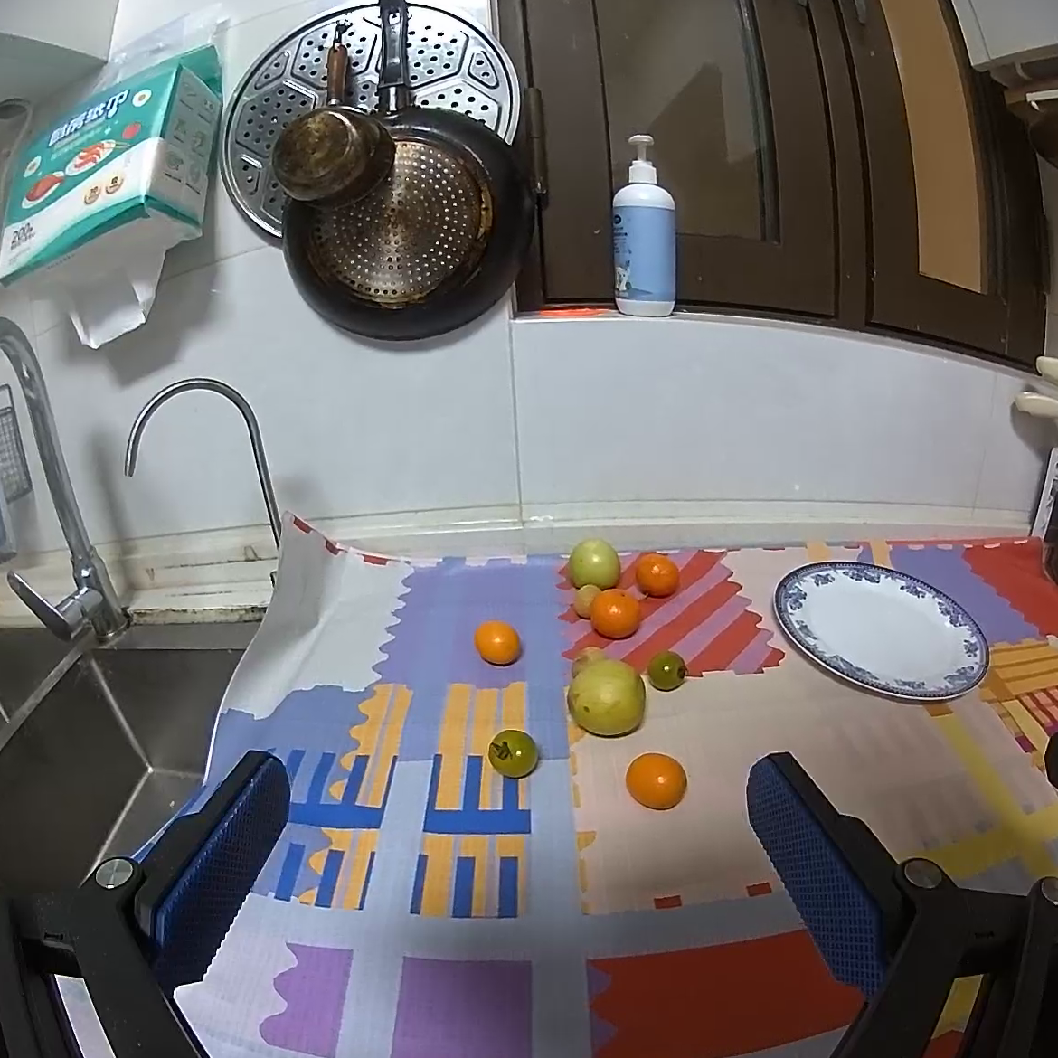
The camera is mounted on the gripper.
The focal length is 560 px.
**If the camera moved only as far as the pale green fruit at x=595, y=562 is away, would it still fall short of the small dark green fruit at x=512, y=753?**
no

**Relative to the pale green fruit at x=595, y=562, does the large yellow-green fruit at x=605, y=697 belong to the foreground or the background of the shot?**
the foreground

